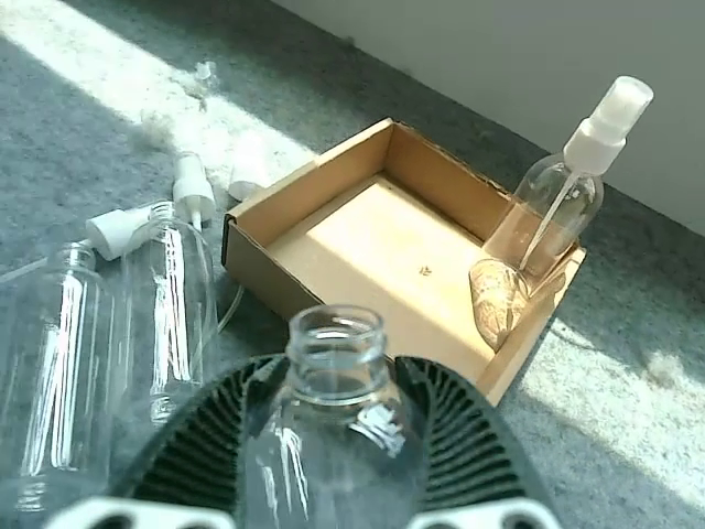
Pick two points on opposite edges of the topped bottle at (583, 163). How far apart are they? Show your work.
Physical span ≈ 12.0 cm
Edge pixels: (507, 264), (644, 84)
Apparent span = √((644 - 507)² + (264 - 84)²) = 226 px
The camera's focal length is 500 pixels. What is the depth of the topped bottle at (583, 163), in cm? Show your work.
Distance = focal length · physical span / apparent span = 500 · 12.0 / 226 = 26.5 cm
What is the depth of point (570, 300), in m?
0.330
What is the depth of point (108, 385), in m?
0.220
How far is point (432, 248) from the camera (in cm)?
32.4
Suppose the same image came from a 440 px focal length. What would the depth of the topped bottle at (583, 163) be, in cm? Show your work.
Distance = focal length · physical span / apparent span = 440 · 12.0 / 226 = 23.4 cm
